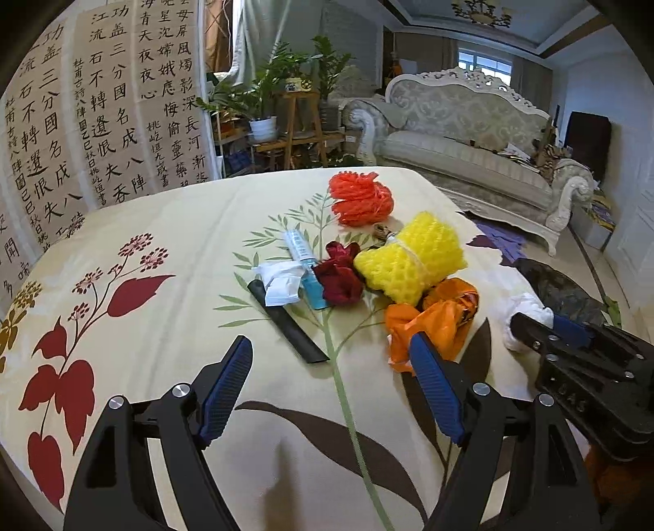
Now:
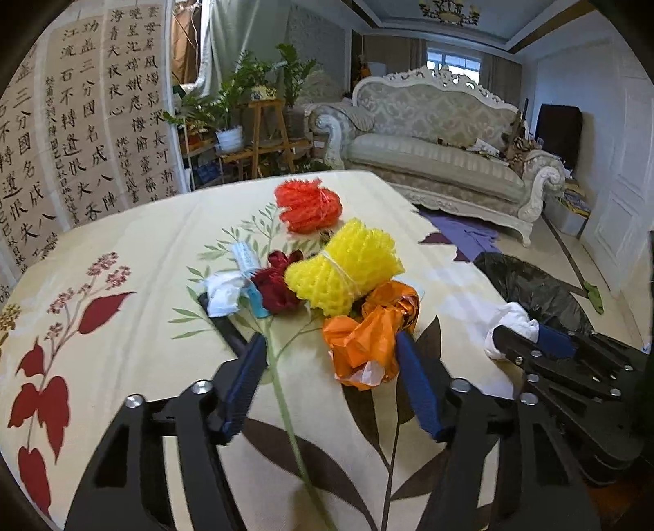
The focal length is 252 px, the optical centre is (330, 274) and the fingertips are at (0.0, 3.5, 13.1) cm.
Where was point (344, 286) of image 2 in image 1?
[418, 275]
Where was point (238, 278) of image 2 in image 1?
[298, 267]
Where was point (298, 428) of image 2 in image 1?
[359, 424]
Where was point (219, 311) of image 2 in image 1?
[278, 301]
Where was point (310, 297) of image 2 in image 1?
[385, 284]
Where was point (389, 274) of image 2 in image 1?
[455, 269]
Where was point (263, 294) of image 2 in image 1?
[324, 285]
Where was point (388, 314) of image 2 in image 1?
[451, 306]
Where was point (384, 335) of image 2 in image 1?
[446, 323]
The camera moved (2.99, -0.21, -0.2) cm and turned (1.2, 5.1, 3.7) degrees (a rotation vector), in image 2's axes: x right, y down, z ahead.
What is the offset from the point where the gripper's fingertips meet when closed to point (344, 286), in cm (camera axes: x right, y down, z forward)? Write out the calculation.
Same point in image 1: (418, 275)
Lens distortion: too large to triangulate
Depth by eye ≈ 15.3 cm
Right of the camera = (x - centre x) · depth / focal length = (344 - 330) · 15.3 / 252 = 0.9 cm
Down from the camera = (y - centre y) · depth / focal length = (286 - 274) · 15.3 / 252 = 0.7 cm
From the fingertips = (right, down, depth) - fingertips = (0.9, 0.7, 15.3) - (0.0, 3.5, 13.1) = (0.9, -2.8, 2.2) cm
Would closing now pinch that exact spot? no
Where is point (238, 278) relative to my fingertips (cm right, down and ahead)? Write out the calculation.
Same point in image 1: (298, 267)
Lens distortion: too large to triangulate
Depth by eye ≈ 17.8 cm
Right of the camera ≈ -6.8 cm
Down from the camera ≈ 0.3 cm
From the fingertips = (right, down, depth) - fingertips = (-6.8, 0.3, 17.8) - (0.0, 3.5, 13.1) = (-6.8, -3.2, 4.7) cm
Would closing now pinch that exact spot? no
